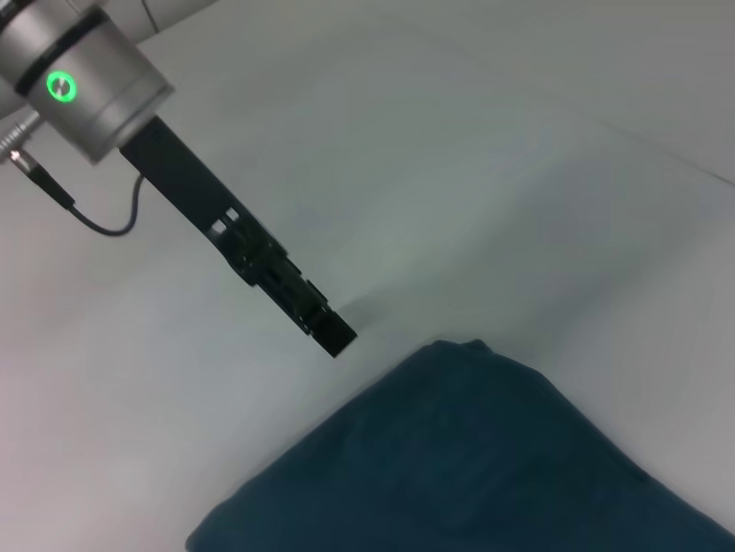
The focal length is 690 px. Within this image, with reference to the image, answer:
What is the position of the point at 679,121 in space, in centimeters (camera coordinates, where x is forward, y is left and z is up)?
(50.9, -22.1, 11.3)

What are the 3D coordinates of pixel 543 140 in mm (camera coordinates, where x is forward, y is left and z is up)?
(528, -128, 103)

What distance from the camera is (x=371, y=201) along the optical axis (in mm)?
526

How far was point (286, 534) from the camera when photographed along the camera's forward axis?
35.7 centimetres

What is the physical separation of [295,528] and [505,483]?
4.33 inches

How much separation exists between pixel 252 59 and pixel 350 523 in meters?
0.504

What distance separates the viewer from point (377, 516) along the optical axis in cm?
35.7

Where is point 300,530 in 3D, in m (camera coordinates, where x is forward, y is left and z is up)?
(0.358, 0.038, -0.129)

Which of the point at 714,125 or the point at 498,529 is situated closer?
the point at 498,529

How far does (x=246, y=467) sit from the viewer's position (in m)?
0.402

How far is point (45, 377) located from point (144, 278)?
3.79 inches

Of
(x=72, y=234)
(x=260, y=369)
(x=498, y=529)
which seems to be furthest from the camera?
(x=72, y=234)

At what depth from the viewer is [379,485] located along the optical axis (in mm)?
367

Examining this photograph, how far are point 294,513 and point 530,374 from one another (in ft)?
0.489

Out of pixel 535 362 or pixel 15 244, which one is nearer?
pixel 535 362

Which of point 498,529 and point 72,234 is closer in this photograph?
point 498,529

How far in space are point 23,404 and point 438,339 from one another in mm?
280

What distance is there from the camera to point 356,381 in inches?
16.63

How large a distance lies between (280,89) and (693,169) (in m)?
0.371

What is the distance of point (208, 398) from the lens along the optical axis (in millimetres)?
439

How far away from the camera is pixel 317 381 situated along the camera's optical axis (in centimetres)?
42.8

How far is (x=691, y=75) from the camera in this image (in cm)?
53.8

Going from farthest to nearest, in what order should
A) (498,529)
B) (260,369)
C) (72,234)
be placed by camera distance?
(72,234), (260,369), (498,529)
